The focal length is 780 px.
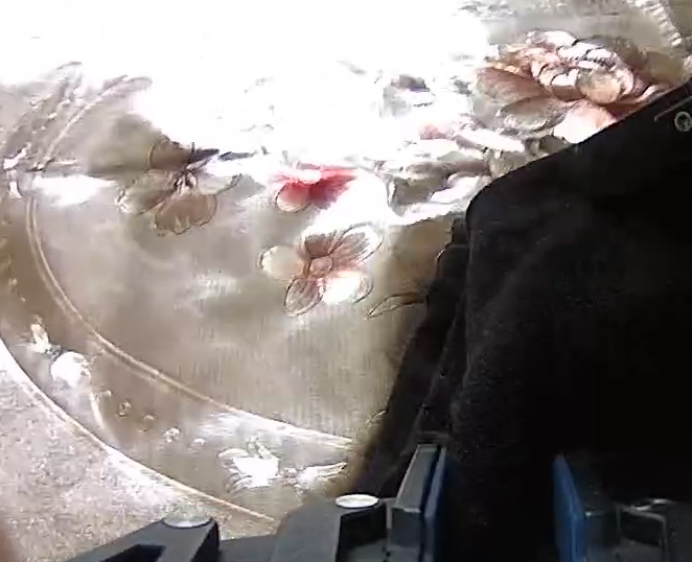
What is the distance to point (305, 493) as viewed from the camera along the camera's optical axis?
21.3 cm

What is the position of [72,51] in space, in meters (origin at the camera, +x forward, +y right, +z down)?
(0.401, -0.155, -0.124)

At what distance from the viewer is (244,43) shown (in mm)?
409

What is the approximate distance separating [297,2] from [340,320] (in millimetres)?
267

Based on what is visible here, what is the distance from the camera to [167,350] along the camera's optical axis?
0.26m

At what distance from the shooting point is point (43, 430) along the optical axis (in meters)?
0.24

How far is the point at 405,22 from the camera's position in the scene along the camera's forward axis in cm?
42.9

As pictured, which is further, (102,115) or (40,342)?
(102,115)

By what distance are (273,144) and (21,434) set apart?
0.529ft

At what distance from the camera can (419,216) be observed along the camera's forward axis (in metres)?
0.29

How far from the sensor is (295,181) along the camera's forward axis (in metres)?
0.31

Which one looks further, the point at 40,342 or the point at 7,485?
the point at 40,342

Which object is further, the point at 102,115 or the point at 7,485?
the point at 102,115

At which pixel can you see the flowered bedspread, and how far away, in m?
(158, 145), 0.331 m

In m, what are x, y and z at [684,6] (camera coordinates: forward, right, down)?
(0.436, 0.207, -0.175)

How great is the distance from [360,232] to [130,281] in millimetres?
86

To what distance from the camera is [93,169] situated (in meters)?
0.33

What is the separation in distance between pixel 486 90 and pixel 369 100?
0.06 m
